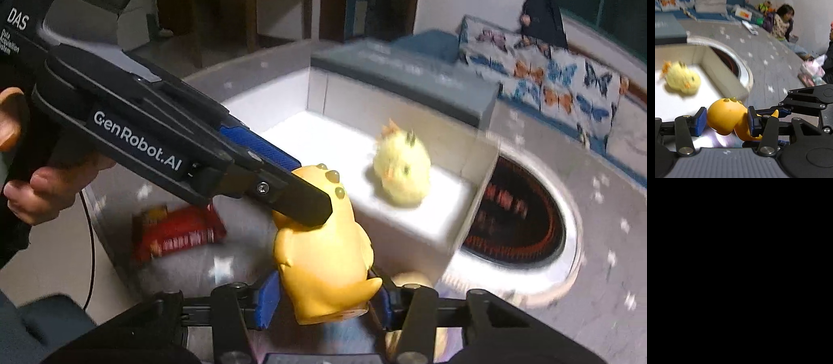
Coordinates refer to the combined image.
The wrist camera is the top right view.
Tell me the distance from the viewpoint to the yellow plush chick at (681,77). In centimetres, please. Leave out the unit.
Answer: 25.0
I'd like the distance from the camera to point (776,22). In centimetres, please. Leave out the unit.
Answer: 140.3
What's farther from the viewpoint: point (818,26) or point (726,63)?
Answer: point (818,26)
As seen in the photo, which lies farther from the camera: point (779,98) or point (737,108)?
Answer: point (779,98)
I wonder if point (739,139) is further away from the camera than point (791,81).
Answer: no
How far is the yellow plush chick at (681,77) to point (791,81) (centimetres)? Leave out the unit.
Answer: 40.5
